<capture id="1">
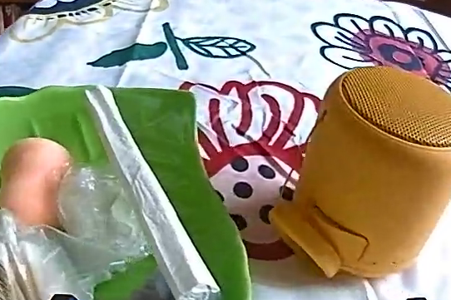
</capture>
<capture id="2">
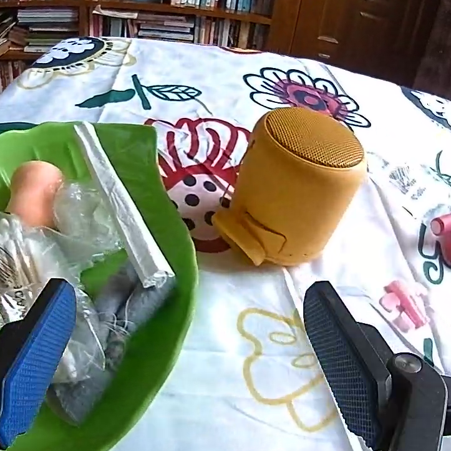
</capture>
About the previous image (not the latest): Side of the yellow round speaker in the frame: right.
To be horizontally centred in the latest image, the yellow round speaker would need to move left.
